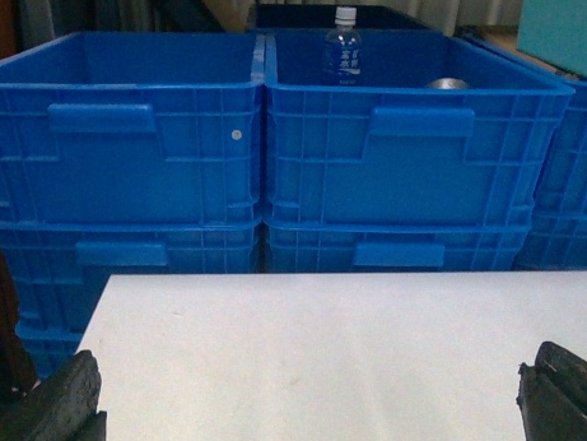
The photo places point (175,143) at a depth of 528 millimeters.
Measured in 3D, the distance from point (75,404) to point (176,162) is 473 millimeters.
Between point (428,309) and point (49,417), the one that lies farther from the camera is point (428,309).
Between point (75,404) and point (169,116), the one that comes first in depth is point (75,404).
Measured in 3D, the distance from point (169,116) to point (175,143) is 28 millimeters.
